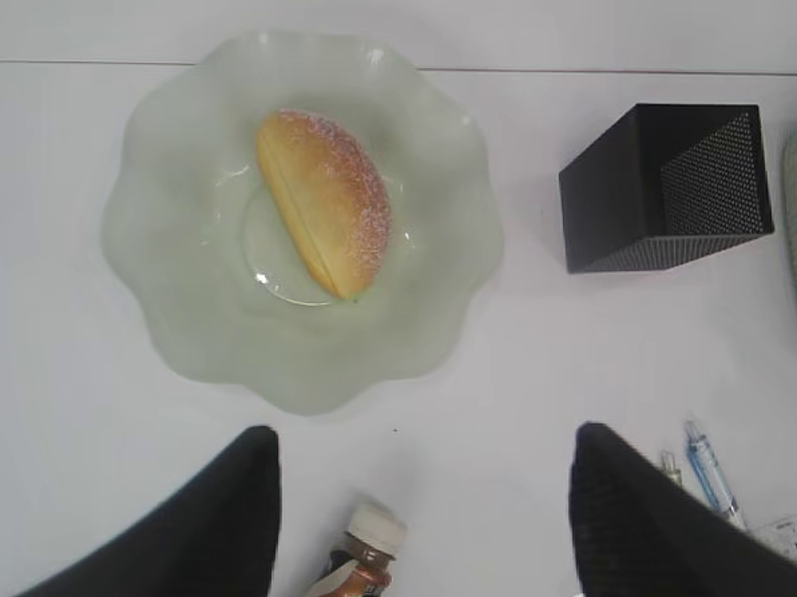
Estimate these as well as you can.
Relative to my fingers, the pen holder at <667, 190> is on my right.
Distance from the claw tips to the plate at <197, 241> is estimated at 0.31 m.
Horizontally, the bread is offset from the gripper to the left.
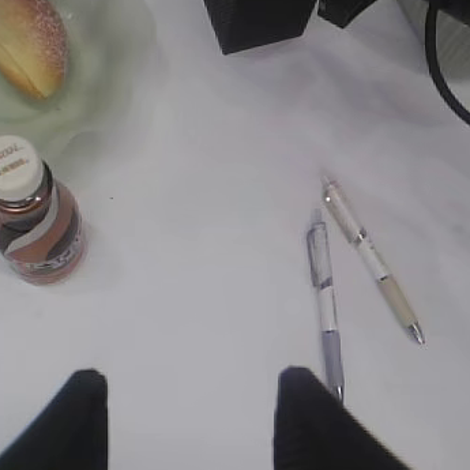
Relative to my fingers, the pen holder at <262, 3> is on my right.
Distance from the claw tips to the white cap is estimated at 0.25 m.
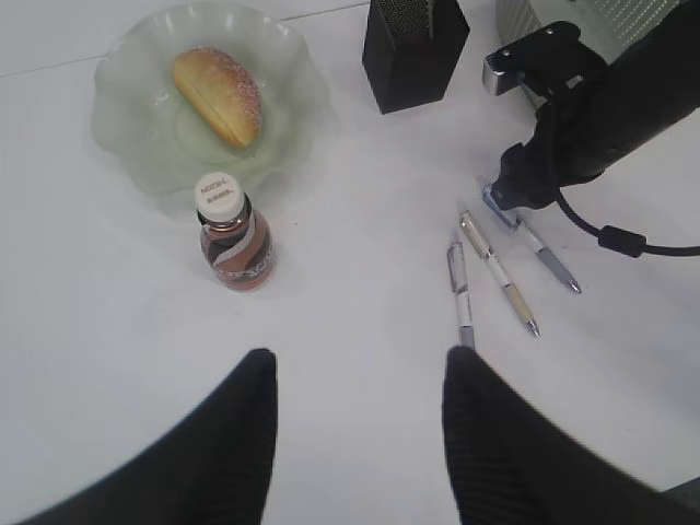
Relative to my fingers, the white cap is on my left.
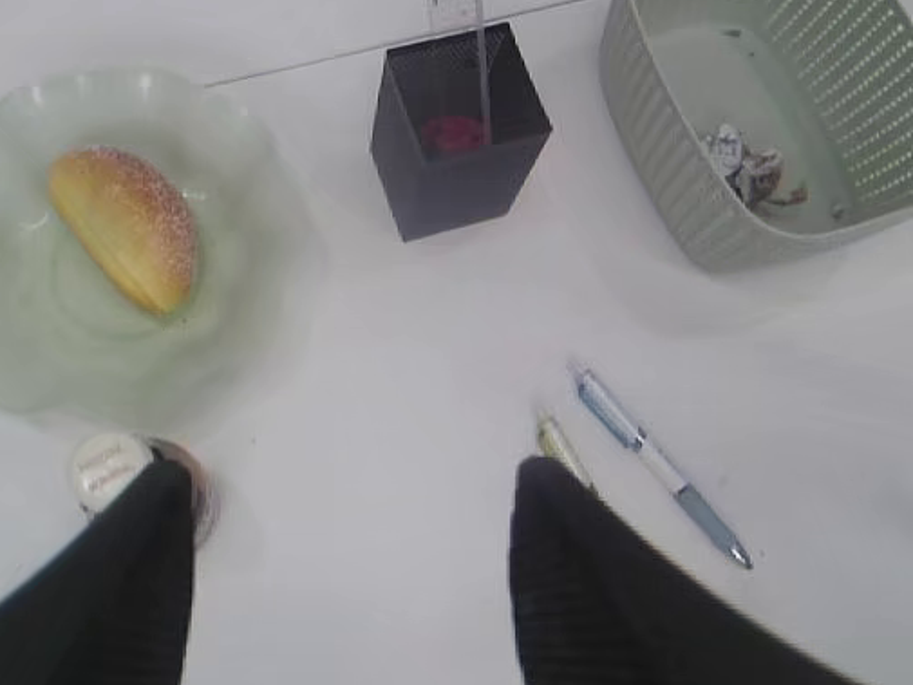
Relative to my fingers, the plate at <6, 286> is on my left.
